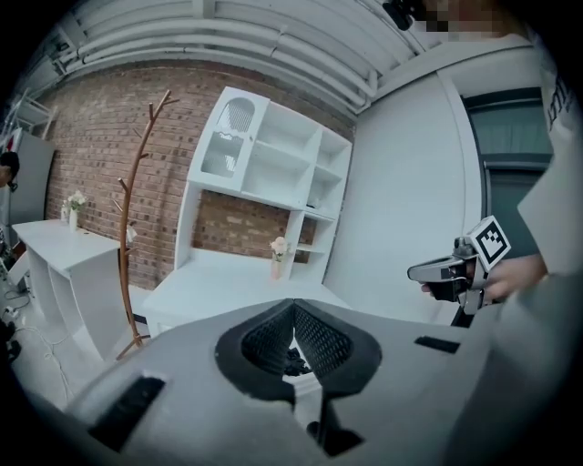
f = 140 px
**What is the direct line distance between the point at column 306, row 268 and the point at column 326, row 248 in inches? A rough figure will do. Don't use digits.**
Twelve inches

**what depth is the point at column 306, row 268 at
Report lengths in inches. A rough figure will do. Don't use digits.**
Forty-seven inches

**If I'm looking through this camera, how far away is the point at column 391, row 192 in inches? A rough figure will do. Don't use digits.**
Thirty-seven inches

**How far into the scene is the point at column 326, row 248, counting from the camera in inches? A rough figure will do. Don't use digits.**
Forty-one inches

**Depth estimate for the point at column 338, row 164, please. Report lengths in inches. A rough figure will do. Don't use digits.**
Forty-one inches

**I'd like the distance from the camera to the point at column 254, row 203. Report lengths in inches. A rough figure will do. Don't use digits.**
Forty-two inches

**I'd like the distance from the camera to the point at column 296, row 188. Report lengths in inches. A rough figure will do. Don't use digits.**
Forty inches

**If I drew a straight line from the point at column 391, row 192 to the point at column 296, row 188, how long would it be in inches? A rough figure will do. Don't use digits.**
Thirty inches

